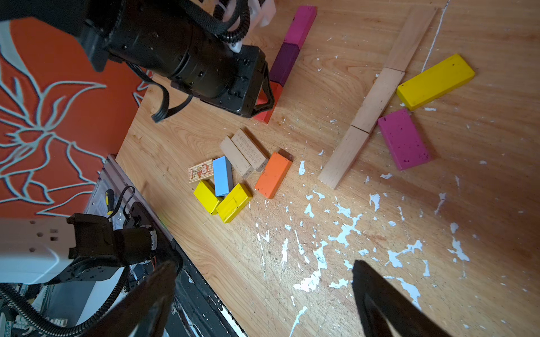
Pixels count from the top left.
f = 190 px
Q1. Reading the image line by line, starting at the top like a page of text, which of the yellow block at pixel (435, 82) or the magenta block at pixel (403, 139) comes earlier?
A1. The yellow block

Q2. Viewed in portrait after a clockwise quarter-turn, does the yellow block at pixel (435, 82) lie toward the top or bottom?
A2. Bottom

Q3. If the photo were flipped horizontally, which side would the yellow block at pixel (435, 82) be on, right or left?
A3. Left

